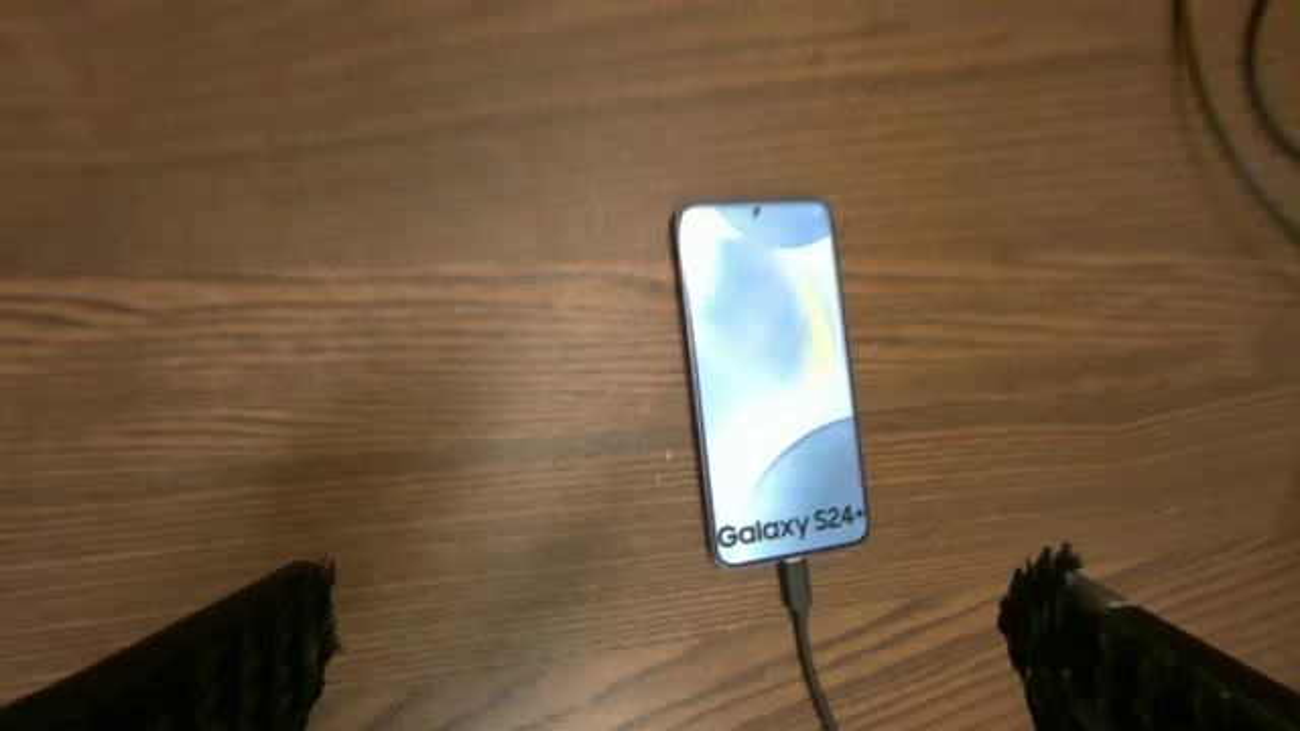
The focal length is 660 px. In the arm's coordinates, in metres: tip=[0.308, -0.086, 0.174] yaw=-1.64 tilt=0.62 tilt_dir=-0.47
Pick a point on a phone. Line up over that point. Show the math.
Phone: pixel (756, 246)
Going straight down, the gripper lands at: (528, 492)
Gap right in the image: about 0.096 m
Gap up in the image: about 0.108 m
Image right, in the arm's axes = (cos(yaw), sin(yaw)) = (cos(-1.64), sin(-1.64)) = (-0.069, -0.998)
Image up, in the arm's axes = (-sin(yaw), cos(yaw)) = (0.998, -0.069)
Move = gap right * image right + gap up * image up = 0.096 * (-0.069, -0.998) + 0.108 * (0.998, -0.069) = (0.101, -0.103) m
Goal = tip + move = (0.308, -0.086) + (0.101, -0.103) = (0.409, -0.189) m
Distance to move = sqrt(0.101^2 + (-0.103)^2) = 0.144 m
Lined up before moving (within 0.02 m)? 0.144 >= 0.02, so no
